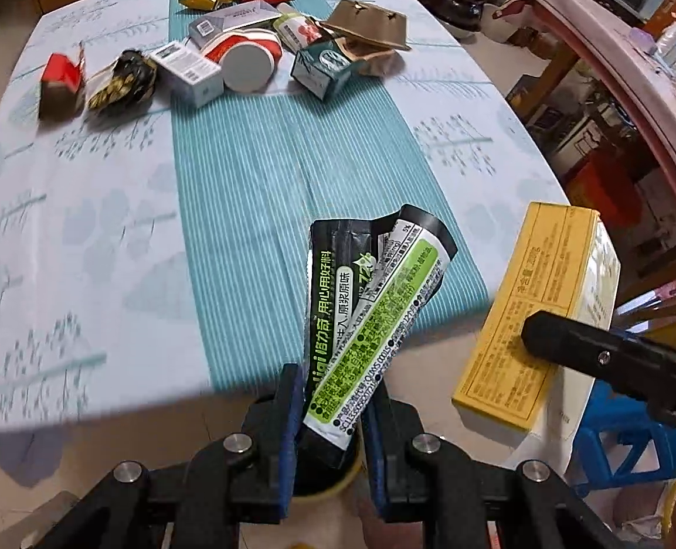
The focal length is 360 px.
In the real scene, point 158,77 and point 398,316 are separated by 0.341 metres, point to point.
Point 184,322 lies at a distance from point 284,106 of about 0.217 metres.
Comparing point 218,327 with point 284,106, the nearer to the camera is point 218,327.
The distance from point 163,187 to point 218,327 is 0.124 metres.
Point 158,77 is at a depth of 0.287 metres.
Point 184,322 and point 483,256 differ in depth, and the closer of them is point 184,322.
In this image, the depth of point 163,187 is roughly 0.260 metres.
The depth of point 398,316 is 0.098 metres.
